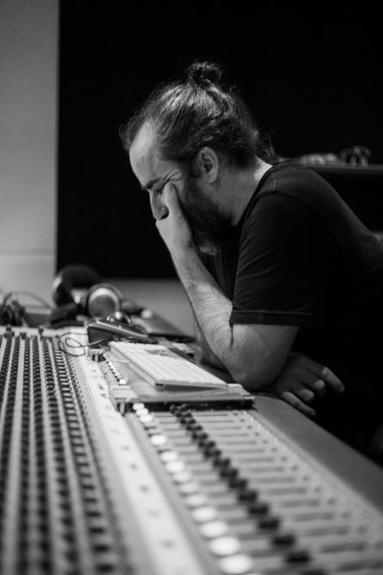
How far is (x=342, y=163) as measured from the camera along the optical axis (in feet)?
10.4

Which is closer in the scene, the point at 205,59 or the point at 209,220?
the point at 209,220

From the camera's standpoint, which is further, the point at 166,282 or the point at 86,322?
the point at 166,282

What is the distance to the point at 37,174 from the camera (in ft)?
11.9

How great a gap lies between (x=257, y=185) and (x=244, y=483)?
3.32 feet

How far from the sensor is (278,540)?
0.50 m

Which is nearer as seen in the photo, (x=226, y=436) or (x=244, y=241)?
(x=226, y=436)

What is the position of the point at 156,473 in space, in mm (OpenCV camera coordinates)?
(-39, 208, 649)

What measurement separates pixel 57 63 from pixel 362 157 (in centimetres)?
193

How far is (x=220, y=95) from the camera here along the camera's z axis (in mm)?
1613

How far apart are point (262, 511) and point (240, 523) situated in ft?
0.10

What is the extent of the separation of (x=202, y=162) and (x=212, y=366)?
53cm

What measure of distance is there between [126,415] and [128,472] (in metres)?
0.23

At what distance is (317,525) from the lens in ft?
1.76

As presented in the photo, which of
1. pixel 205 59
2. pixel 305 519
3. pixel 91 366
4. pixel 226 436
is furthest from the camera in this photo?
pixel 205 59

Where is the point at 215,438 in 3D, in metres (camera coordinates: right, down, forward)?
(0.03, 0.20, 0.77)

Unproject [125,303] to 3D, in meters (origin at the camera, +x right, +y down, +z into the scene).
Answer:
(-0.30, 0.07, 2.63)

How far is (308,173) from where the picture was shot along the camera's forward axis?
1.40 m

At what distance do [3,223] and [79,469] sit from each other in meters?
3.26

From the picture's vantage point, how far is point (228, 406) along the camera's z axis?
96cm

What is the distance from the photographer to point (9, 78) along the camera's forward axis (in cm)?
354

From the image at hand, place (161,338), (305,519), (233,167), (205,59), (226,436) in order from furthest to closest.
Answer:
(205,59)
(161,338)
(233,167)
(226,436)
(305,519)

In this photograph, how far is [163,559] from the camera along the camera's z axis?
18.3 inches
